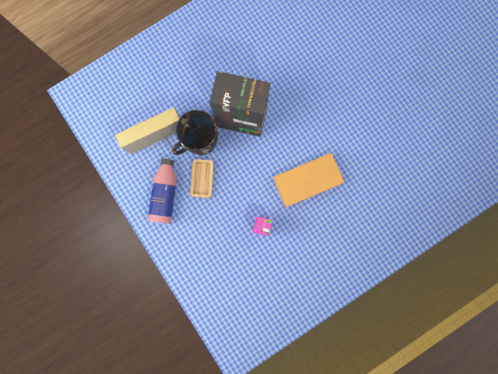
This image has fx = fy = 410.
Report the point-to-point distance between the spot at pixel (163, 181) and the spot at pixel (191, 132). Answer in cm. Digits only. 14.2
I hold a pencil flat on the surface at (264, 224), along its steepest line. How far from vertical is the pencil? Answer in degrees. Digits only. 90
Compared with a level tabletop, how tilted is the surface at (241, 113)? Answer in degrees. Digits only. 90
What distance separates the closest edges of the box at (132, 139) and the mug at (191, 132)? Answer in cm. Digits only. 0.5
